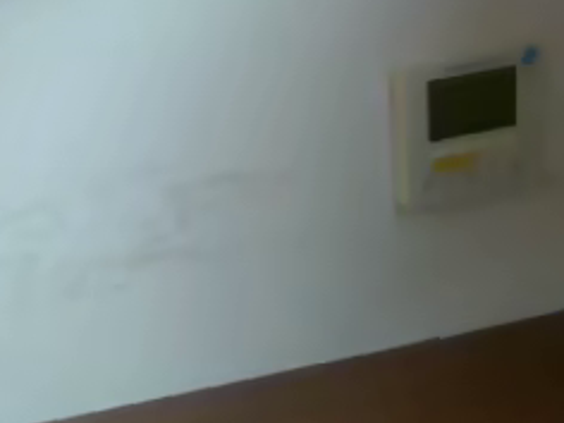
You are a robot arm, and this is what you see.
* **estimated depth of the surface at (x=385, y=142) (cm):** 68
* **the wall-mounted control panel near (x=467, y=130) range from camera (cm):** 70
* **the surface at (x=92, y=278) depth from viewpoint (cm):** 63
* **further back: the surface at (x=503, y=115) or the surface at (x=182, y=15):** surface at (x=503, y=115)
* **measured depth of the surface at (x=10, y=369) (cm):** 63
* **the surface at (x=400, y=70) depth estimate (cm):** 66
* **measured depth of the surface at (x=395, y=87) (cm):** 66
